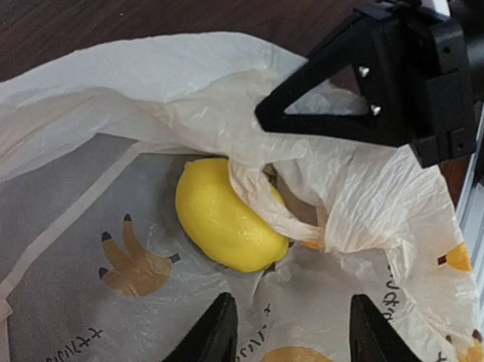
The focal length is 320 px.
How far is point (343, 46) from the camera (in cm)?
13.7
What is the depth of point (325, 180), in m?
0.174
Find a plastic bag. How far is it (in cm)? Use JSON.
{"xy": [76, 203], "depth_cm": 20.2}
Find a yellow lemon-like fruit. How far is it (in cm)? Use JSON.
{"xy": [223, 226], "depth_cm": 18.9}
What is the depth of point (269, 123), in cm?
16.5
